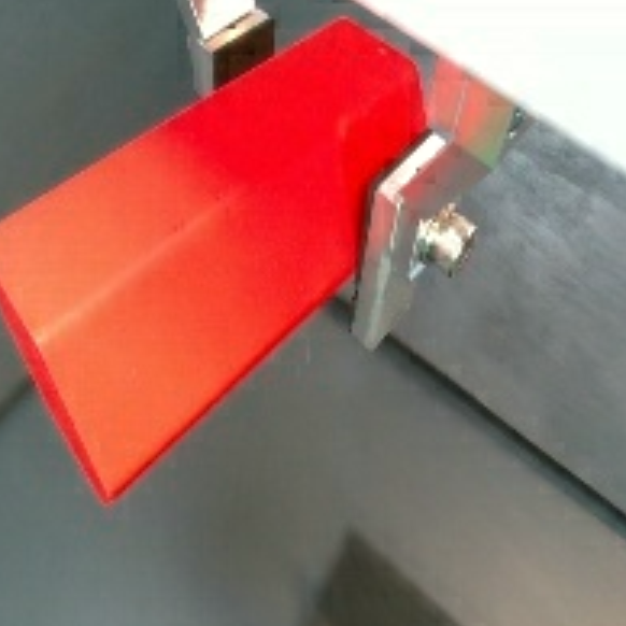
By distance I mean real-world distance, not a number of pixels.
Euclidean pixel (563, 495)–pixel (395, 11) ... 31 centimetres.
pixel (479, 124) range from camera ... 11 centimetres.
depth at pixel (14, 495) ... 28 centimetres.
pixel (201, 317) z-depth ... 10 centimetres.
